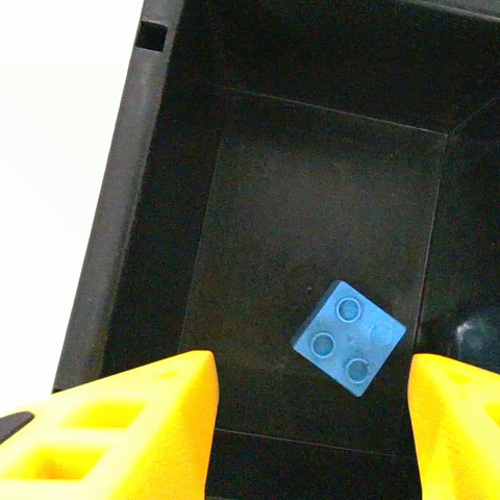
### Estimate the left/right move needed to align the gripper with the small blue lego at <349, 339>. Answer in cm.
right: 1.3cm

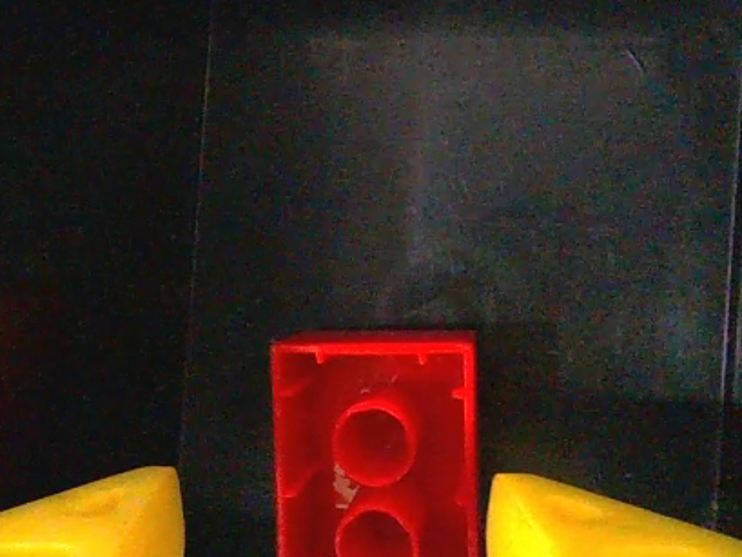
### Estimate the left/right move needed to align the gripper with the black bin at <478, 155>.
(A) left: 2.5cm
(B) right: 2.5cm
(B) right: 2.5cm

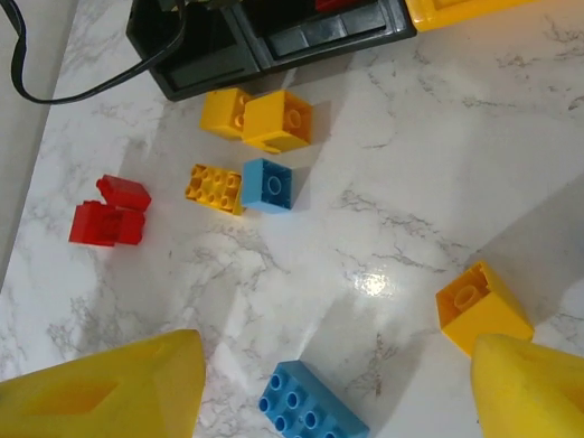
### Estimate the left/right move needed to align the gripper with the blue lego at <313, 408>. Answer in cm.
left: 1.4cm

